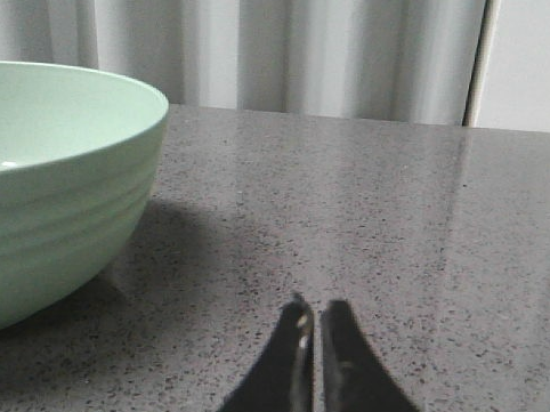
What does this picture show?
A pale green bowl sits on a speckled grey surface, with dark gripper tips at the bottom of the view.

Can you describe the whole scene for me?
A pale green bowl is partly in view on the left, resting on a speckled grey surface. Behind the surface is a pale backdrop with vertical folds or panels. The blurry dark tips of a gripper poke in at the bottom, and the rest of the surface looks empty.

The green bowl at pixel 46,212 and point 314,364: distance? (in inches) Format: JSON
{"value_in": 4.9}

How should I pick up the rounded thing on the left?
Grip it gently by the rim.

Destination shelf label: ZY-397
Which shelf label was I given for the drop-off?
The destination shelf label is ZY-397.

